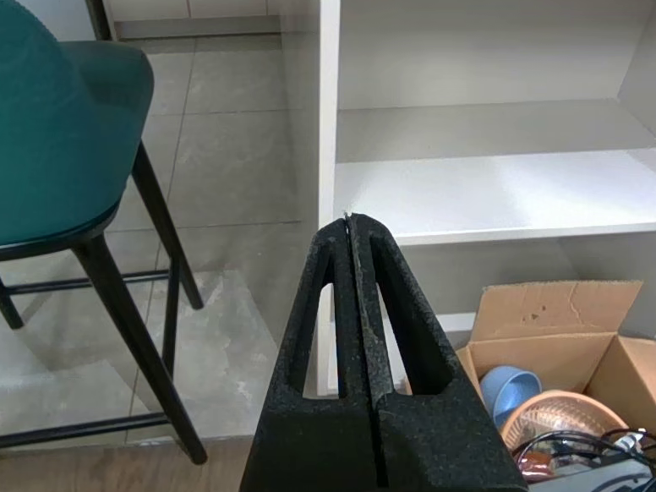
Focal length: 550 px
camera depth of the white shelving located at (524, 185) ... 80.5 cm
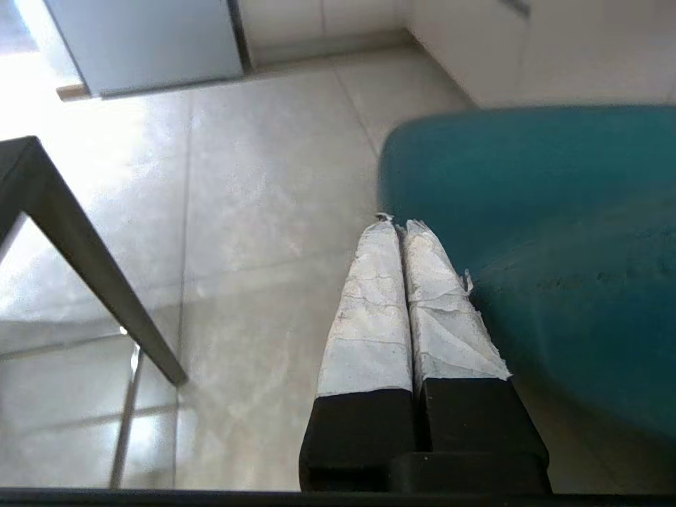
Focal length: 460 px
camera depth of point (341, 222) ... 129.0 cm
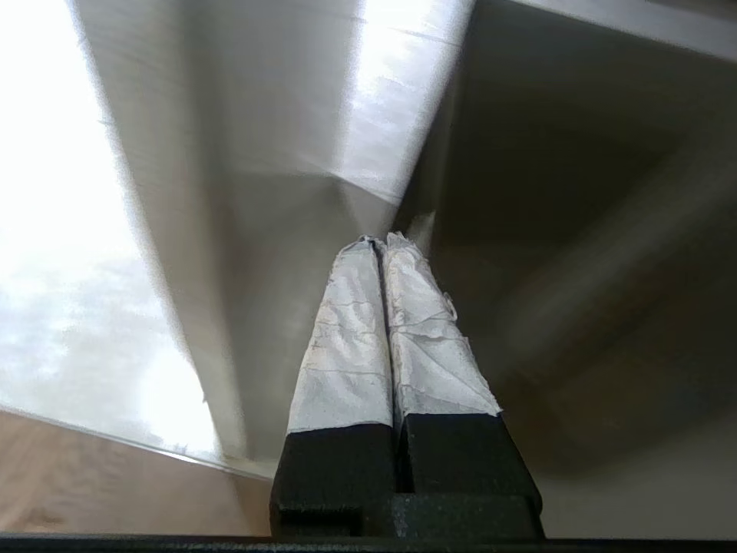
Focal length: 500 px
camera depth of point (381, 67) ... 131.3 cm
